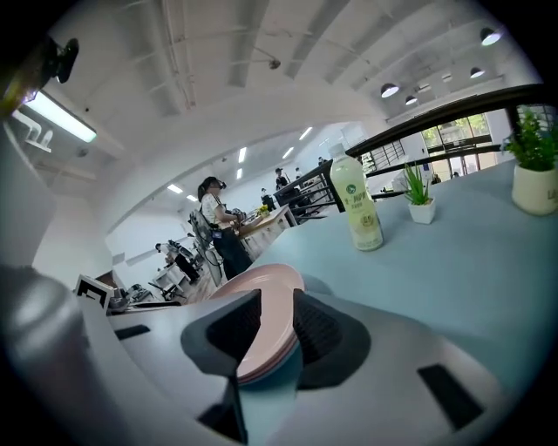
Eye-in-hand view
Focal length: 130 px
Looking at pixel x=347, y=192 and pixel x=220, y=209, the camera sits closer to pixel x=347, y=192.
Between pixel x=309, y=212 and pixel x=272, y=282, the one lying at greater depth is pixel x=309, y=212.
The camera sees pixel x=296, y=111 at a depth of 2.56 m.
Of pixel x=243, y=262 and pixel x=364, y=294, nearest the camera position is pixel x=364, y=294.
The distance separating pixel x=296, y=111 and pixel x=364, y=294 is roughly 3.72 m.
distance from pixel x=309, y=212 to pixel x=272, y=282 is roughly 3.03 m
